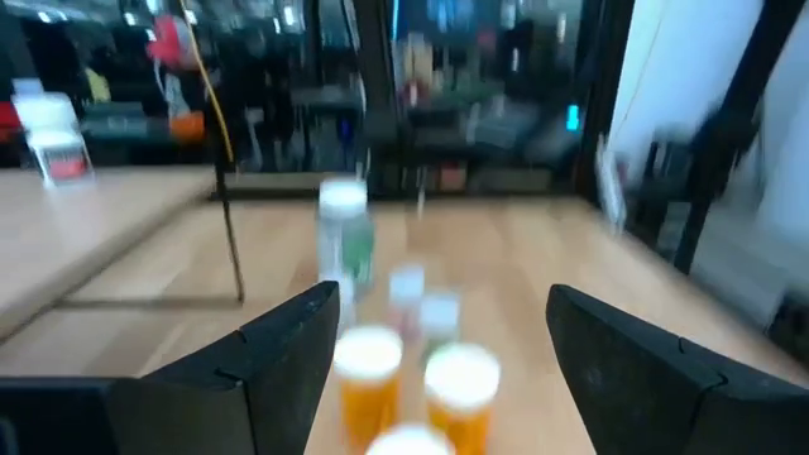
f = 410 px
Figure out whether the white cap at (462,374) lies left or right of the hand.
right
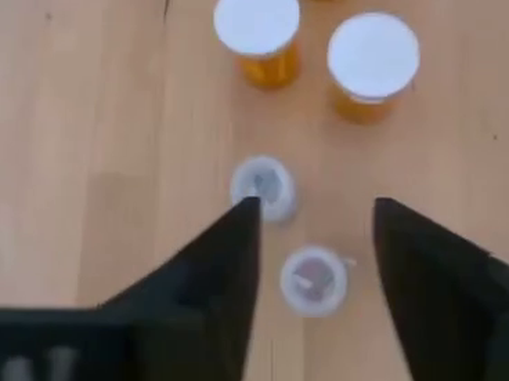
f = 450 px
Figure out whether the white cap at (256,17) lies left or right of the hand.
left
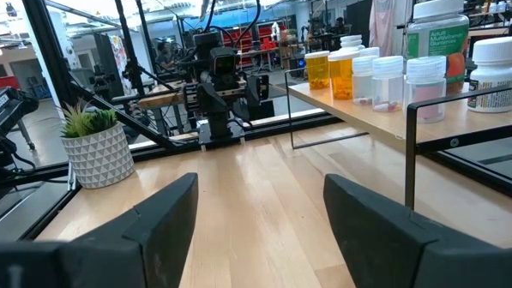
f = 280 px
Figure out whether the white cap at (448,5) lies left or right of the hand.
right
